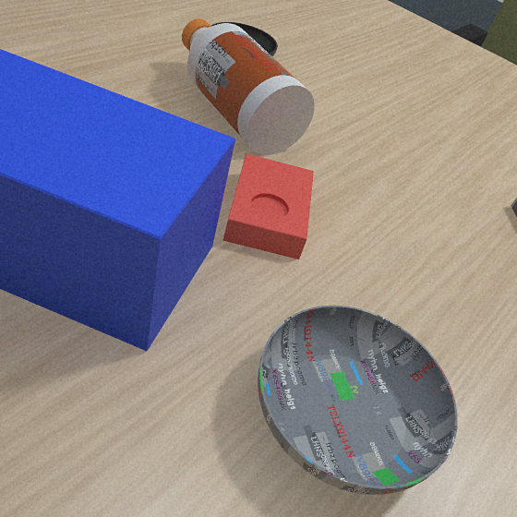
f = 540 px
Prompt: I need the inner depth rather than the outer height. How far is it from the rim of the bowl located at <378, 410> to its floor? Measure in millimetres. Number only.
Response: 24

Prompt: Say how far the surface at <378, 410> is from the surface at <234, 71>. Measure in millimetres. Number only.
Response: 276

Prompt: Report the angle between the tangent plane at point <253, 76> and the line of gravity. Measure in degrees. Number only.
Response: 57

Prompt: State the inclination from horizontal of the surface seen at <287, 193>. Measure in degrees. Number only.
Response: 0

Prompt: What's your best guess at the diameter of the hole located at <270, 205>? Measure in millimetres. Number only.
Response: 27

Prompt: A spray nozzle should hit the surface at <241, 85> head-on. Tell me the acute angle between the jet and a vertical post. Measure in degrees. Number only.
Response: 54

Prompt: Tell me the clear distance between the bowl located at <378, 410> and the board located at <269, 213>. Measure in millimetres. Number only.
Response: 61

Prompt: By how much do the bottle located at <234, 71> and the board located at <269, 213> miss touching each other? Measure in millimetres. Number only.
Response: 19

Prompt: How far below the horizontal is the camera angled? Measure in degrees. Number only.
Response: 44

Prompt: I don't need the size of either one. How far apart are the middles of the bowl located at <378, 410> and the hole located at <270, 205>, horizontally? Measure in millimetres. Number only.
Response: 145

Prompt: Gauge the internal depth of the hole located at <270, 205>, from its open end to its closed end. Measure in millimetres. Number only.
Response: 4

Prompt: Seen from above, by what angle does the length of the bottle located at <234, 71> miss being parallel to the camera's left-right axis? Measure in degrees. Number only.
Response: 58

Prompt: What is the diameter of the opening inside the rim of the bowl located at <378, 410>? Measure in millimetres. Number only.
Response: 101

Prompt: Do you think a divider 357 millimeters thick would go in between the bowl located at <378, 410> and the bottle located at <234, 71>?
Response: nope

